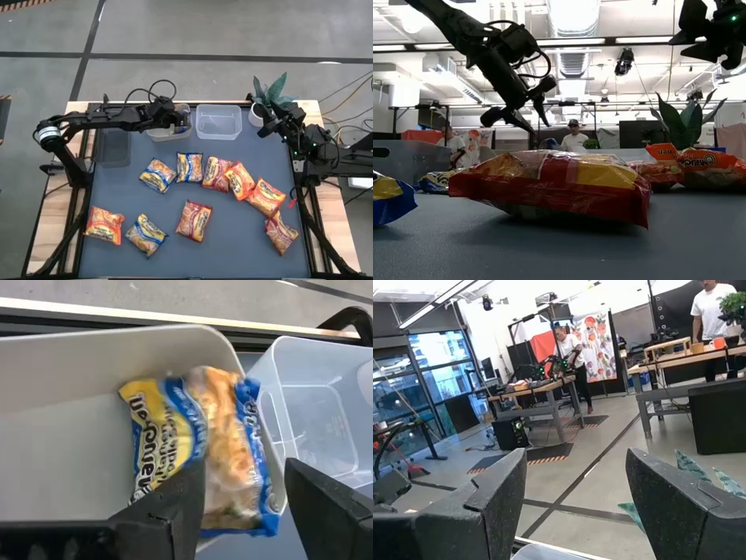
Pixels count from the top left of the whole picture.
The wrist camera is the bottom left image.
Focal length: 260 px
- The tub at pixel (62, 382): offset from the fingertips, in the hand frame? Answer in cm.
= 12 left, then 2 up, then 7 forward
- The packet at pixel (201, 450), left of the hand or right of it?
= left
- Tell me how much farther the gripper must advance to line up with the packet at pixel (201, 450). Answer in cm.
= 5
